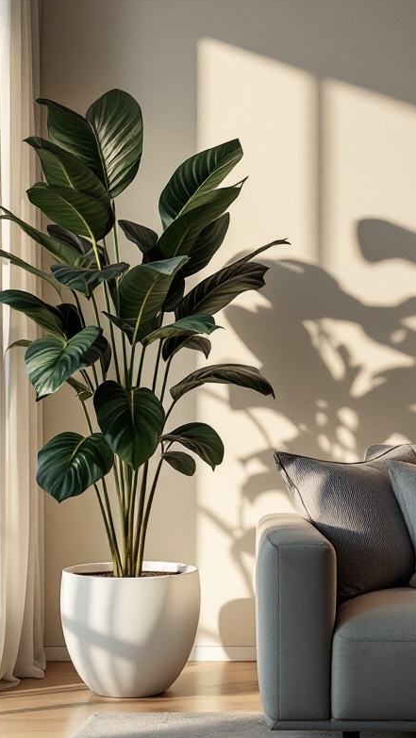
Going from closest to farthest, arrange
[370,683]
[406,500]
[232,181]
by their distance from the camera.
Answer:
[370,683] → [406,500] → [232,181]

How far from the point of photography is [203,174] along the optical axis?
10.4 feet

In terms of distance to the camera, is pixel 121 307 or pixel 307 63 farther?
pixel 307 63

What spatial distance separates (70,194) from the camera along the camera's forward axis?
118 inches

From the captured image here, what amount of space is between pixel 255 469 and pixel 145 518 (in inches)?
24.7

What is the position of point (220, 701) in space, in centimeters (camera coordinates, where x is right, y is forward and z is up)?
(4, 317, -104)

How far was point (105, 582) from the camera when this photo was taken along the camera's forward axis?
10.1 ft

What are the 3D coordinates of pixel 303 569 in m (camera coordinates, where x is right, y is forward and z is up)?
(0.23, 2.41, -0.48)

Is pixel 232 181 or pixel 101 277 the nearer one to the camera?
pixel 101 277

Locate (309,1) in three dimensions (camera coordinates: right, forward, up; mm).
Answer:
(380, 3723, 1372)

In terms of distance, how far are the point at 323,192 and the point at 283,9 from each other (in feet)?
2.30

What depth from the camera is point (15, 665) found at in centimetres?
347

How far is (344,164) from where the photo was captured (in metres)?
3.73

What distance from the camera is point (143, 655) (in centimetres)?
311

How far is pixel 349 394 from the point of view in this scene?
3.73m

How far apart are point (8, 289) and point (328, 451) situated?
4.39 feet

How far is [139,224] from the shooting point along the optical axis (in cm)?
362

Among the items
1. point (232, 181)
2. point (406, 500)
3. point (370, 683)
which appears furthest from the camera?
point (232, 181)

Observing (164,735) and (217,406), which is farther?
(217,406)

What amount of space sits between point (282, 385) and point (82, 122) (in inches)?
48.1

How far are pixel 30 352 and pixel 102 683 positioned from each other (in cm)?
108

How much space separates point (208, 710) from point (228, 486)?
0.89m

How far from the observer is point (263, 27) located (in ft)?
12.2
